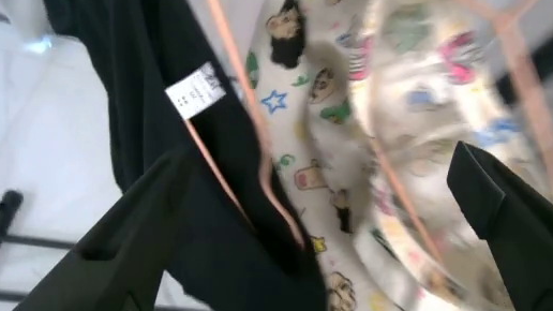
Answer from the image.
The spot at pixel 56,222 sits 1.057 metres from the camera.
The spot at pixel 33,157 sits 1.128 metres from the camera.
The spot at pixel 375,35 sits 0.265 metres from the camera.
The spot at pixel 79,220 sits 1.075 metres from the camera.
